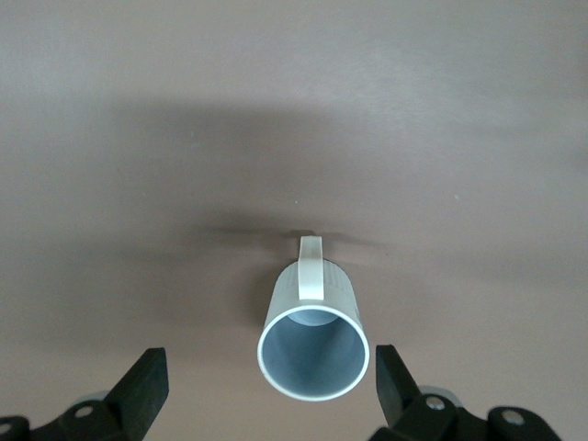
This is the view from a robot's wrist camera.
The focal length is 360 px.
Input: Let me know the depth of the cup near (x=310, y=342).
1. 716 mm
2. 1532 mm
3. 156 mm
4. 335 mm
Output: 4
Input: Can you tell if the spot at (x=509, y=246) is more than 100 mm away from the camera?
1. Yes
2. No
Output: 1
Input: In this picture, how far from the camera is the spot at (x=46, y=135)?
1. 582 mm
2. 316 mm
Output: 2
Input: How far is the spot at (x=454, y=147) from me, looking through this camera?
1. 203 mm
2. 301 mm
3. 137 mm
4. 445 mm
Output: 2
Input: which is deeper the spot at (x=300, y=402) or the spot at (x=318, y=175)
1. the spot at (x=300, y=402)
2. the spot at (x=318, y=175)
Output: 1
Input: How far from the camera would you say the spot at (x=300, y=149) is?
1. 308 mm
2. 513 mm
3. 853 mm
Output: 1
